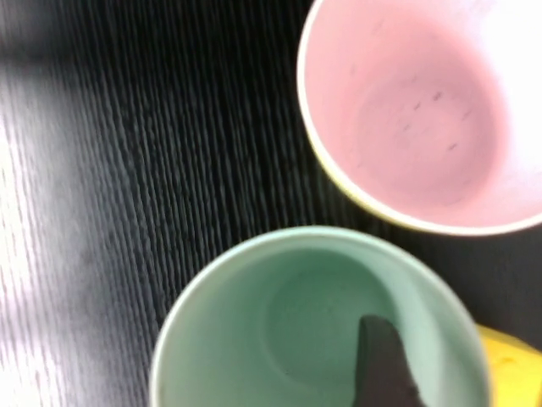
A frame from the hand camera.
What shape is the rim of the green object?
Its rim is round.

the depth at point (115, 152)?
Approximately 24 cm

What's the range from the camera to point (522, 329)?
Approximately 21 cm

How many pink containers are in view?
One

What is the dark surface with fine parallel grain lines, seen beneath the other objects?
A black wood-grain tabletop

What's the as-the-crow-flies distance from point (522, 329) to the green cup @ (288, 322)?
Approximately 10 cm

